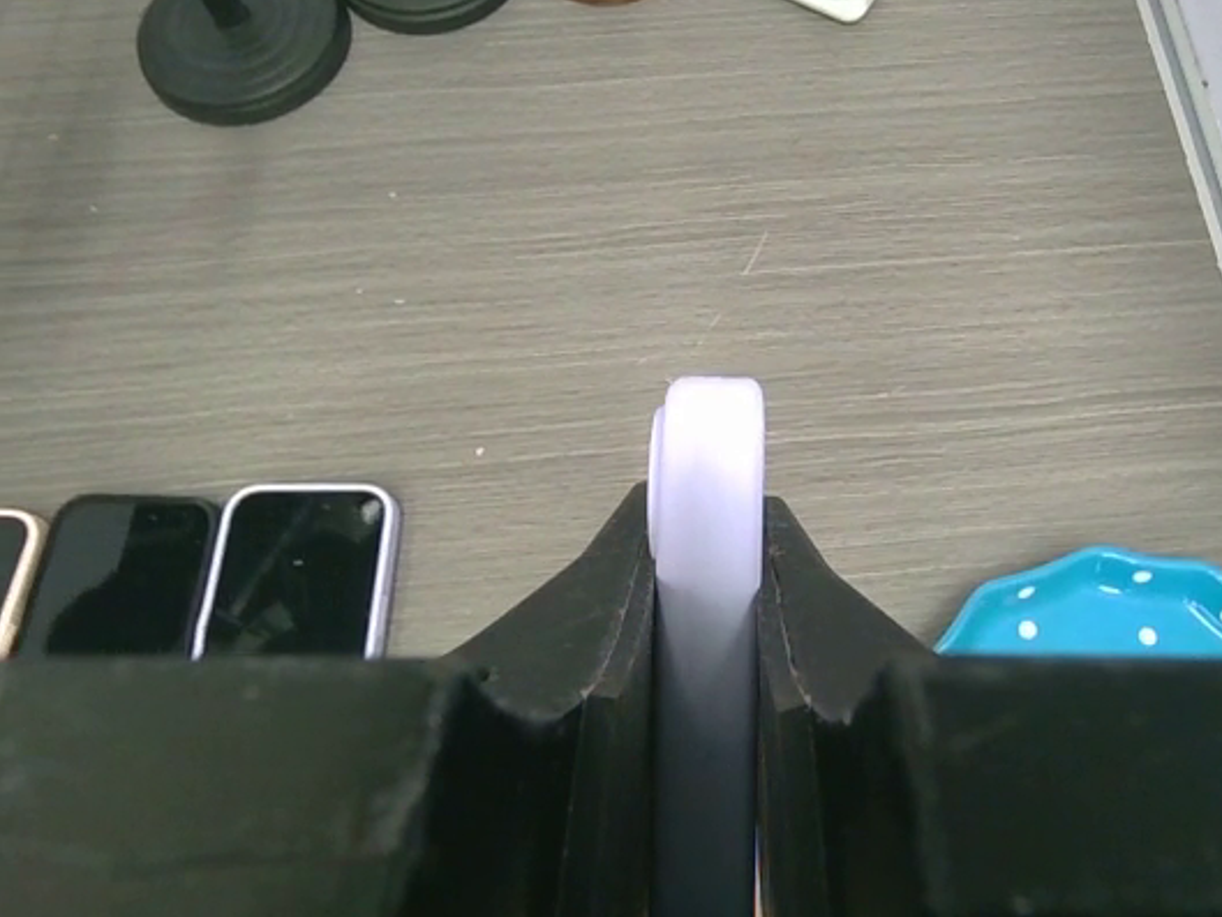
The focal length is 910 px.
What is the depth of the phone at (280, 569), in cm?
39.0
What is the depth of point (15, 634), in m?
0.372
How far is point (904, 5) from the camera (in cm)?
51.7
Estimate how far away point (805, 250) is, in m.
0.455
